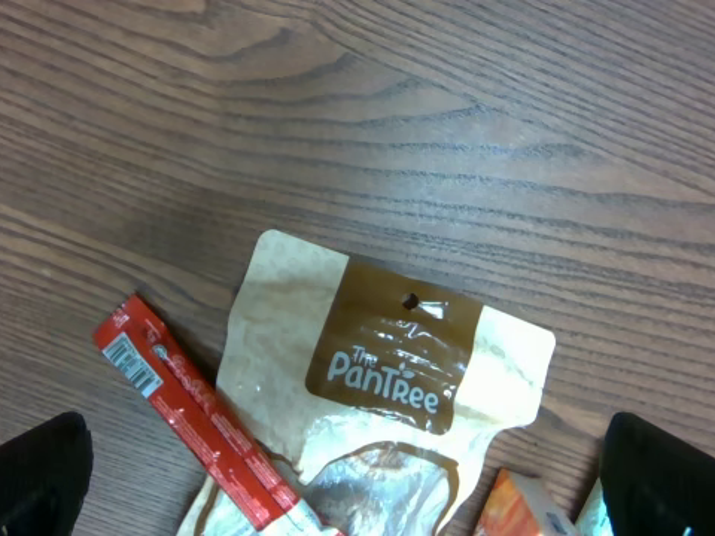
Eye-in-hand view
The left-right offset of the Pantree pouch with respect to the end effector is two centimetres right.
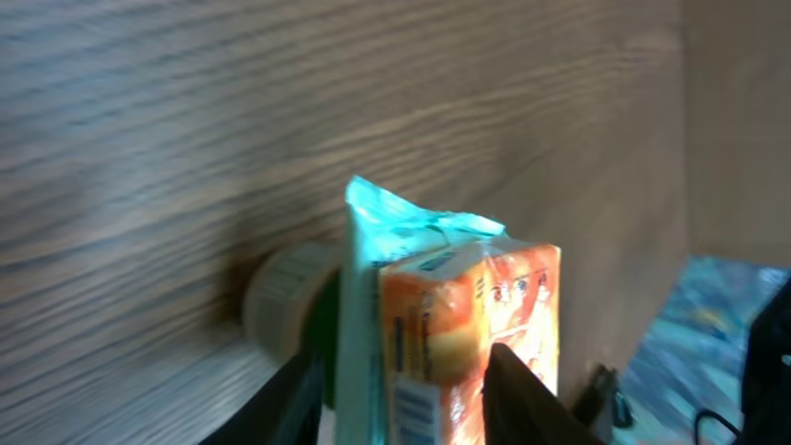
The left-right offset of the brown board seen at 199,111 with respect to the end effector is nine centimetres left.
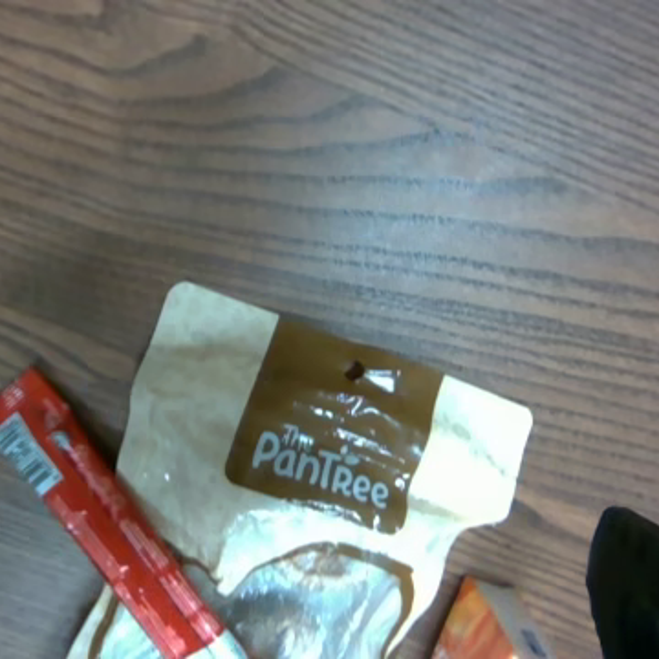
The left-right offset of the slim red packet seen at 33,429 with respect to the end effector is nine centimetres left.
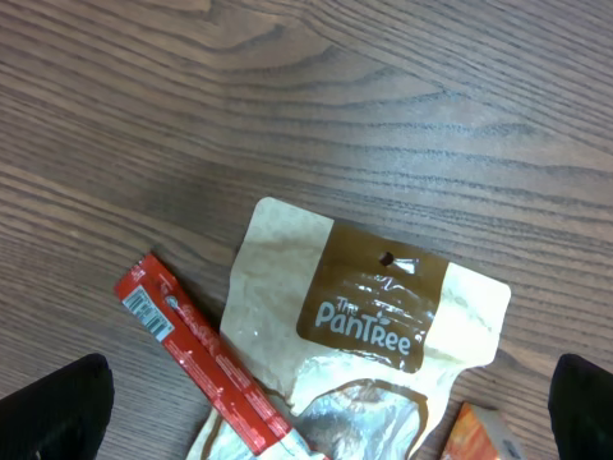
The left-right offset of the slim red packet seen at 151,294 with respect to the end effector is ten centimetres left.
